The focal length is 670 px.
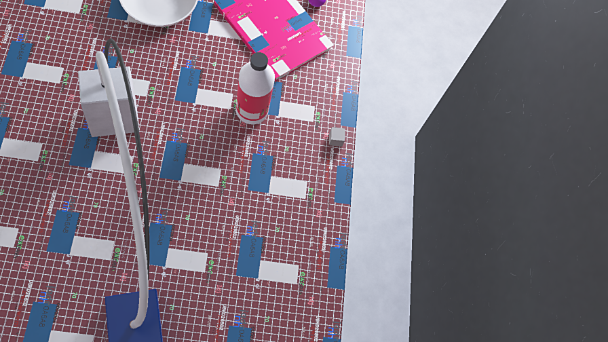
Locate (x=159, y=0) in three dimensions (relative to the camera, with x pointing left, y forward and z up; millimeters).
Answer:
(298, 1380, 351)

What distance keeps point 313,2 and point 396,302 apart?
1033mm

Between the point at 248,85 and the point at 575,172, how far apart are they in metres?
0.586

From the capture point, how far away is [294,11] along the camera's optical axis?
140.5 centimetres

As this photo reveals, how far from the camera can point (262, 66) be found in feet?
3.756

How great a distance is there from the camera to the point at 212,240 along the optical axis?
1.203 metres

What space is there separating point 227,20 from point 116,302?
2.018ft

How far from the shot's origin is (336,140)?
1.287m

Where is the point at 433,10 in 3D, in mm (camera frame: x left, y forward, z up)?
(-485, 2519, 602)

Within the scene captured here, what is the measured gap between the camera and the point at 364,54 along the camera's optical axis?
7.867 feet

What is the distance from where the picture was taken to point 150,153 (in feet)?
4.106

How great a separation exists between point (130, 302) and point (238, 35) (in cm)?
58.6

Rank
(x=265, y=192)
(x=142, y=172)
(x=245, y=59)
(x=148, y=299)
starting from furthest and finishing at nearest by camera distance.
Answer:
(x=245, y=59)
(x=265, y=192)
(x=148, y=299)
(x=142, y=172)

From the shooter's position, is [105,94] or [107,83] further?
[105,94]

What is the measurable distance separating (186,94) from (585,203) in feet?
2.461

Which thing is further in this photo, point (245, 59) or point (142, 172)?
point (245, 59)

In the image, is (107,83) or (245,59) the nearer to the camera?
(107,83)

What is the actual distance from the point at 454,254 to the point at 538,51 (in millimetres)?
576

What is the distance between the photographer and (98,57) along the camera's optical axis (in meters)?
1.026

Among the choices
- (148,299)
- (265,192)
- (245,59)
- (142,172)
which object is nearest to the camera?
(142,172)

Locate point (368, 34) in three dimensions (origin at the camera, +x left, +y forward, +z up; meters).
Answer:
(-0.233, 2.435, 0.496)

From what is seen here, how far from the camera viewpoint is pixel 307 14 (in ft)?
4.616

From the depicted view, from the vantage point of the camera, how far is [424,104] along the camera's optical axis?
92.61 inches
